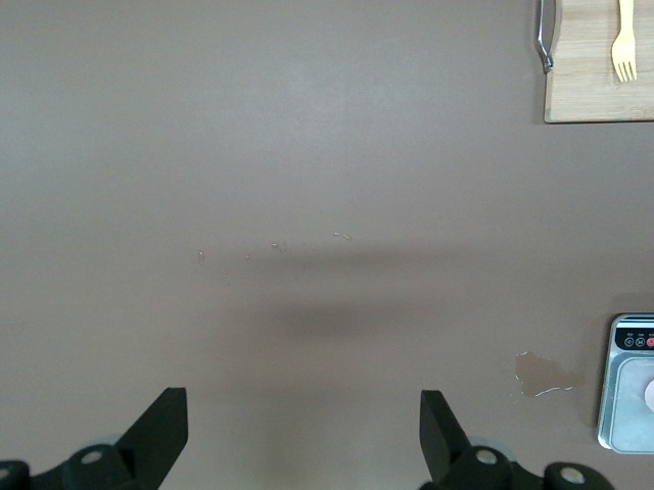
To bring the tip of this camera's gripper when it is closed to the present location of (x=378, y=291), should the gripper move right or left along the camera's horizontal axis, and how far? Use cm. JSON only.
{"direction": "right", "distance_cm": 7.7}

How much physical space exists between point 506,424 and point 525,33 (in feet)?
1.75

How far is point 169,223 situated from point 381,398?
0.39m

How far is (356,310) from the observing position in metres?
0.55

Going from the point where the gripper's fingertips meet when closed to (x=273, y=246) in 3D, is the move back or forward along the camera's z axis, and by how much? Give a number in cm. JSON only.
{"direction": "forward", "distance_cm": 37.3}

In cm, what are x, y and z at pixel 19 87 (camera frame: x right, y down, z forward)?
(-39.7, -20.8, 50.3)

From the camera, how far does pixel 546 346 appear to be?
0.56 metres

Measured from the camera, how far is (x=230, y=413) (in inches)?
23.16

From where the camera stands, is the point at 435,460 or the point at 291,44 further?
the point at 291,44

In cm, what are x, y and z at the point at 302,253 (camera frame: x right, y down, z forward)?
(-3.7, 0.6, 53.8)

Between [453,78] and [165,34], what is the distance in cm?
36.2

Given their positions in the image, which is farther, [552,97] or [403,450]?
[403,450]

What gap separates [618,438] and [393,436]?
0.31 metres

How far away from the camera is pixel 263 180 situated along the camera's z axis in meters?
0.52

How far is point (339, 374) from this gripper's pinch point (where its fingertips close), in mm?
425

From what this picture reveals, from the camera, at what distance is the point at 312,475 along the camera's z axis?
0.60m

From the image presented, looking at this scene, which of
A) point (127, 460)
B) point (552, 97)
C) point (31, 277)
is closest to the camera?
point (127, 460)

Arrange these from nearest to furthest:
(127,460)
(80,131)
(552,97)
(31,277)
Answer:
(127,460)
(552,97)
(80,131)
(31,277)

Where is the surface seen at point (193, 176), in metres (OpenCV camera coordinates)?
(-0.180, -0.097, 0.520)

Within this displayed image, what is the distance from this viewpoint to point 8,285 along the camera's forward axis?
556 millimetres

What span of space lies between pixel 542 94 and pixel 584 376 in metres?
0.40

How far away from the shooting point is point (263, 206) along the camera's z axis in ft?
1.73

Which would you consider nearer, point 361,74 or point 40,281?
point 361,74

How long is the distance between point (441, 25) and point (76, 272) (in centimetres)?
58.3

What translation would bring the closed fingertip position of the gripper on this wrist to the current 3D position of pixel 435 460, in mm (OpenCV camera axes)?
(45, 8, -34)

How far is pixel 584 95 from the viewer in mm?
478

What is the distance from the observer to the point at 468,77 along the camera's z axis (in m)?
0.49
